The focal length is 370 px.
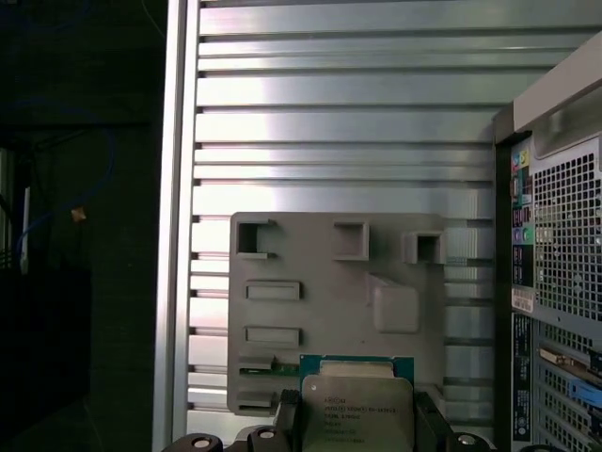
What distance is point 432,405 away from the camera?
11.7 centimetres

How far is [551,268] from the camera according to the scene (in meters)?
0.29

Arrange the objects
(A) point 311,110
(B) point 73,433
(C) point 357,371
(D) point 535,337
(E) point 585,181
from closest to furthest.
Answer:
(C) point 357,371
(E) point 585,181
(D) point 535,337
(A) point 311,110
(B) point 73,433

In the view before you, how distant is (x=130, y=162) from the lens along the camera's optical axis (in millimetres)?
1267

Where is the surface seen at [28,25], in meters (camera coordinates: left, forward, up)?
(0.987, 1.332, 0.739)

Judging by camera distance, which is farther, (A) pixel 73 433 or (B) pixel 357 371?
(A) pixel 73 433

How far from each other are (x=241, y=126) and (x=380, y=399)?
33.7 centimetres

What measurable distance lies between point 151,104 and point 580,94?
1290mm

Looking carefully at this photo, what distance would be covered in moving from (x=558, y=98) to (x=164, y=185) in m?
0.36

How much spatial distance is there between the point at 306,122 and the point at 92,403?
1.30 meters

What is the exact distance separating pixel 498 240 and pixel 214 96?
32.6cm

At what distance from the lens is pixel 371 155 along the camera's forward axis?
386 mm

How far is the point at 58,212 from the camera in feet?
4.18

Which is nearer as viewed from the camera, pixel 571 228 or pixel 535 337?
pixel 571 228

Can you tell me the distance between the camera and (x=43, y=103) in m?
1.30

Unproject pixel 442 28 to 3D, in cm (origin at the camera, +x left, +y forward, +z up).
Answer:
(-14.7, 38.4, 21.0)

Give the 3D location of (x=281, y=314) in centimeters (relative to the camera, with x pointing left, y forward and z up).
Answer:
(2.0, 37.9, -8.6)

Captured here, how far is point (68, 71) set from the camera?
1305mm

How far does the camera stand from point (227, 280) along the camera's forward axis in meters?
0.39

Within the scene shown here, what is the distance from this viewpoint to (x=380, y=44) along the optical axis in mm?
389

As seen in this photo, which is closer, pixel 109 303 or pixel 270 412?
pixel 270 412

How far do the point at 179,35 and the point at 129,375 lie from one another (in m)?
1.17

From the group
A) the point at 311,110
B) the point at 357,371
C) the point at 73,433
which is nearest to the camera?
the point at 357,371
